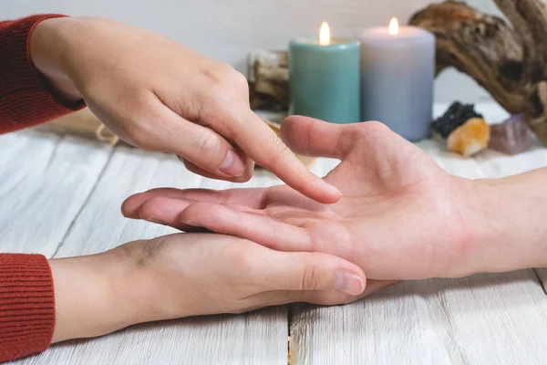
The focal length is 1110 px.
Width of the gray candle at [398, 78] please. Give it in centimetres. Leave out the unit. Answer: 6.8
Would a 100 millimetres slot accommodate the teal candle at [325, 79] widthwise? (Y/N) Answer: Y
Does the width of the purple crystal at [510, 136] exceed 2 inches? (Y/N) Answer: N
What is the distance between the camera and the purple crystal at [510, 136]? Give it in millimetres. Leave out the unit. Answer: 996
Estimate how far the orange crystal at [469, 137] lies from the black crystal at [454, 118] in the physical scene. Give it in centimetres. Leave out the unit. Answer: 4.1
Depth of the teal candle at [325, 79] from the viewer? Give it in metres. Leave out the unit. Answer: 1.021
